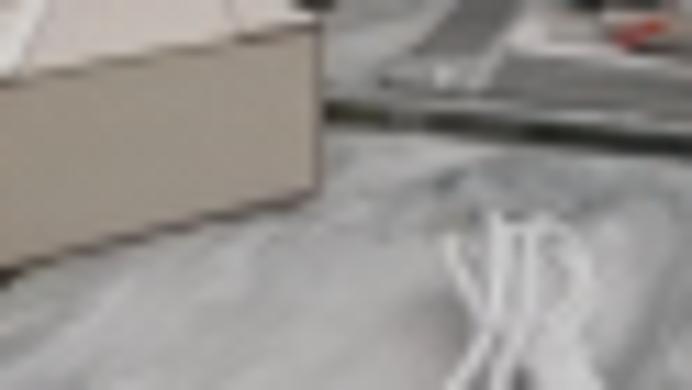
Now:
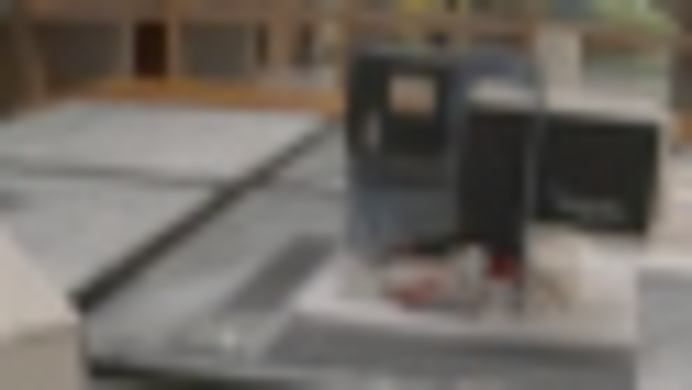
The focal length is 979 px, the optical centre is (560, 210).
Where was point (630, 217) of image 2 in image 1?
out of view
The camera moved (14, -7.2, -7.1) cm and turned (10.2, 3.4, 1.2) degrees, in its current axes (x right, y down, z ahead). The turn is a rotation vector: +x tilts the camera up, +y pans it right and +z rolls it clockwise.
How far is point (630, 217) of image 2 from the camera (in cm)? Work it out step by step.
Same point in image 1: out of view, so can't triangulate
Estimated depth ~ 76.8 cm
